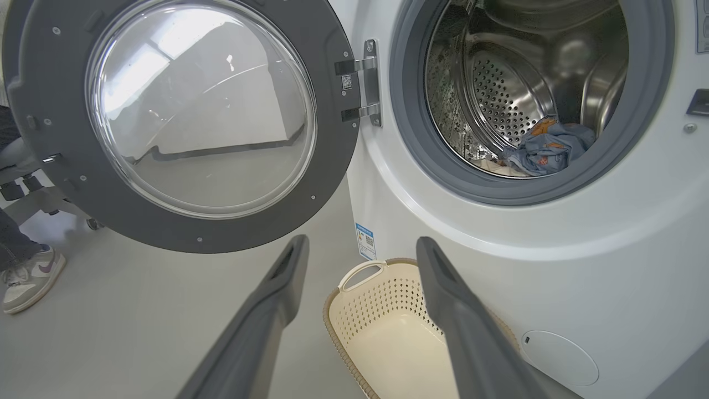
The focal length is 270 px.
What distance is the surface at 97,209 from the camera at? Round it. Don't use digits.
thirty-five centimetres

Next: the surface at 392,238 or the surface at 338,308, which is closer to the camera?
the surface at 338,308

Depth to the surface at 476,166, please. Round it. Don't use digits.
forty-eight centimetres

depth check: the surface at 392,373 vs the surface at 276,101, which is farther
the surface at 392,373

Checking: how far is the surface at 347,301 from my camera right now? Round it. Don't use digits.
fifty centimetres

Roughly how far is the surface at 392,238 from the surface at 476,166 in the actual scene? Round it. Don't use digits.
twenty-two centimetres

